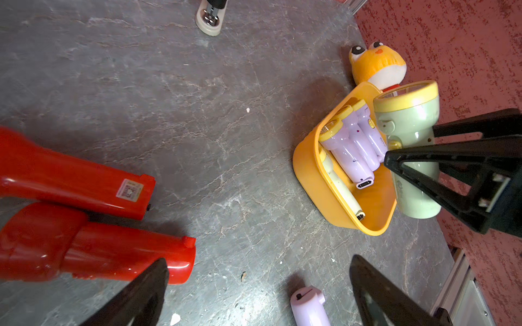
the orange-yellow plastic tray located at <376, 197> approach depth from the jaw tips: 0.18 m
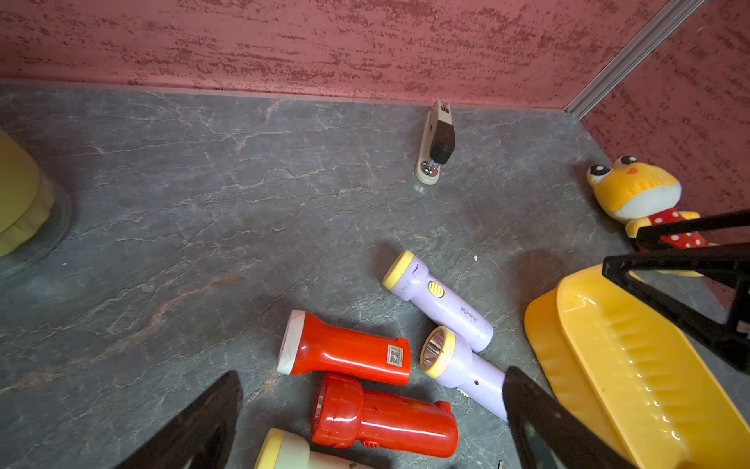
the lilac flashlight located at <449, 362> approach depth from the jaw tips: 0.10 m
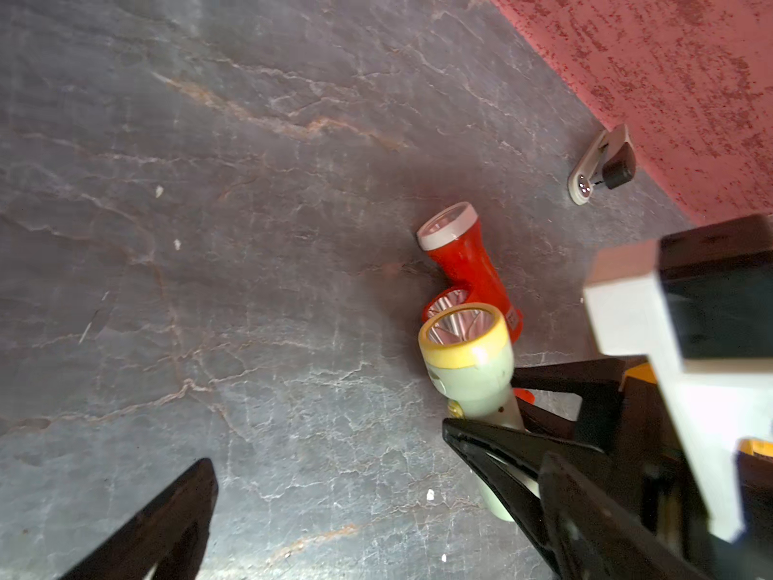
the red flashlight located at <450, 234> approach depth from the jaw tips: 0.16 m
